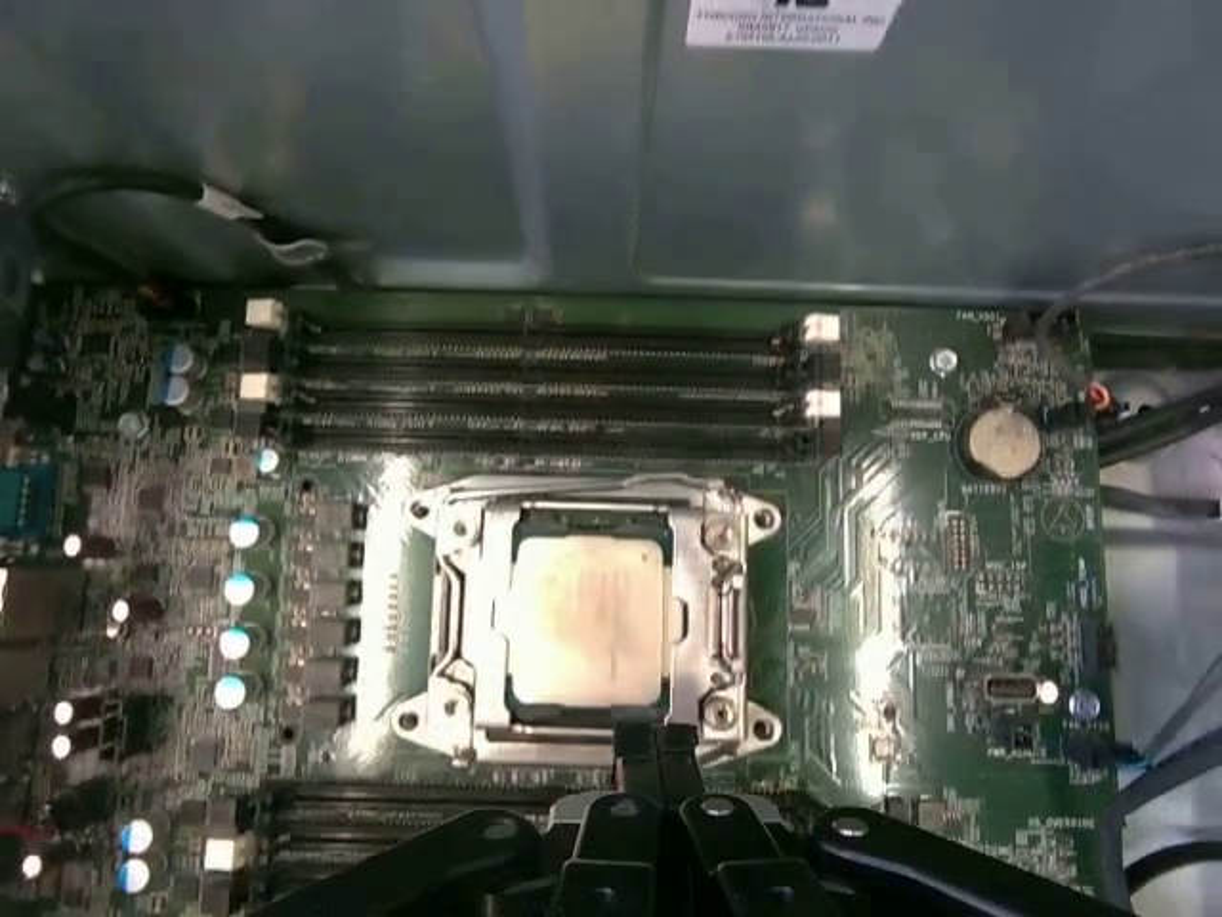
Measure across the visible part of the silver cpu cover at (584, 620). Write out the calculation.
True size ≈ 8.3 cm
Edges: (432, 620), (745, 620)
Size in pixels = 745 - 432 = 313 px
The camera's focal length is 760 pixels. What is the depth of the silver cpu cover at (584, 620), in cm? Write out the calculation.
Distance = focal length × true size / size in pixels = 760 × 8.3 / 313 = 20.2 cm
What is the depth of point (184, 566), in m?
0.20
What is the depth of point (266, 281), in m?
0.21
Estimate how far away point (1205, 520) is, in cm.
22.6
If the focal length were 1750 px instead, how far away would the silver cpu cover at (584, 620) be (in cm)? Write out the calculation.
Distance = focal length × true size / size in pixels = 1750 × 8.3 / 313 = 46.4 cm
